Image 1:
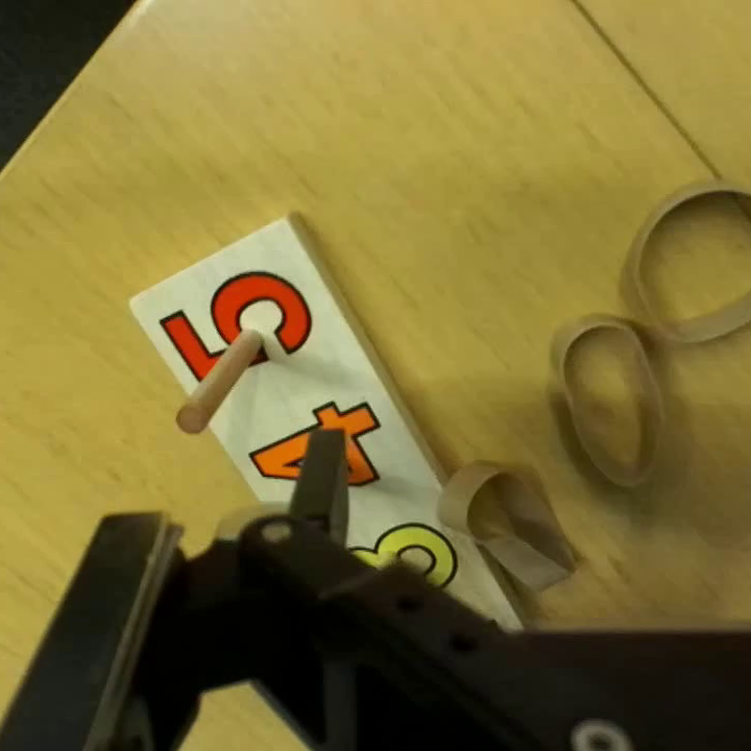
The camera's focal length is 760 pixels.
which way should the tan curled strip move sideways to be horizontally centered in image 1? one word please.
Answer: Left.
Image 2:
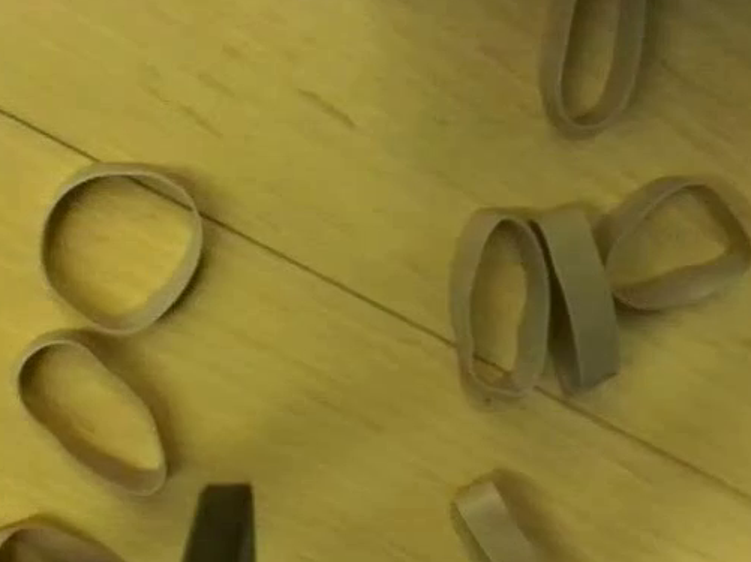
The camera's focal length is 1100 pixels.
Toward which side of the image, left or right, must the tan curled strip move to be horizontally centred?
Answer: Right.
